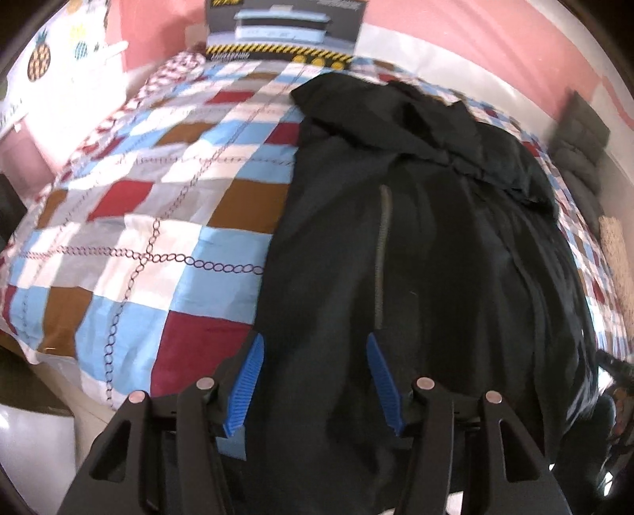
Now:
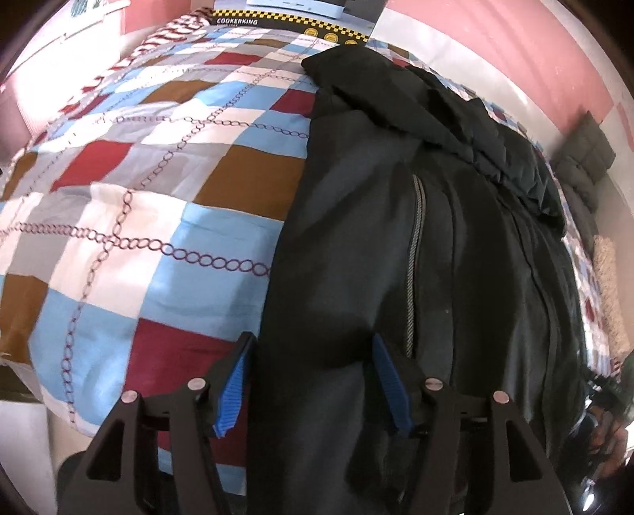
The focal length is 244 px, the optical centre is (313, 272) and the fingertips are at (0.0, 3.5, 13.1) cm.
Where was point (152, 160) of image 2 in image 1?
[172, 195]
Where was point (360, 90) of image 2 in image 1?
[336, 117]
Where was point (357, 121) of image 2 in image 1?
[334, 146]
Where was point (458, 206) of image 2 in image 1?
[425, 207]
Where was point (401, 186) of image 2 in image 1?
[368, 197]
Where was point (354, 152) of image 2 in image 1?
[328, 174]
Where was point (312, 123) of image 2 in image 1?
[298, 151]
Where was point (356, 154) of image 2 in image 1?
[330, 175]
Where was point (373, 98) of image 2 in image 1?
[348, 123]
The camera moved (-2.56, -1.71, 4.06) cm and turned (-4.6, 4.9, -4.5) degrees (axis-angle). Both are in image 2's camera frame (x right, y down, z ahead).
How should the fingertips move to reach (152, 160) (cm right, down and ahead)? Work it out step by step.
Same point in image 1: (172, 195)
Lens distortion: too large to triangulate
Depth by eye: about 14.3 cm
Right of the camera: about -12.3 cm
Down from the camera: about -8.6 cm
Offset = (right, down, depth) - fingertips = (-12.3, -8.6, 14.3) - (0.0, 3.5, 13.1) = (-12.3, -12.1, 1.2) cm
Is that point where the fingertips would close? no
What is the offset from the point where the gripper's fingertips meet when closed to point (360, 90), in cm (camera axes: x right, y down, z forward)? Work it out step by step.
Same point in image 1: (336, 117)
Lens distortion: too large to triangulate
Depth by eye: about 19.3 cm
Right of the camera: about 4.8 cm
Down from the camera: about -18.4 cm
Offset = (right, down, depth) - fingertips = (4.8, -18.4, 19.3) - (0.0, 3.5, 13.1) = (4.8, -21.9, 6.2) cm
Is that point where the fingertips would close? no
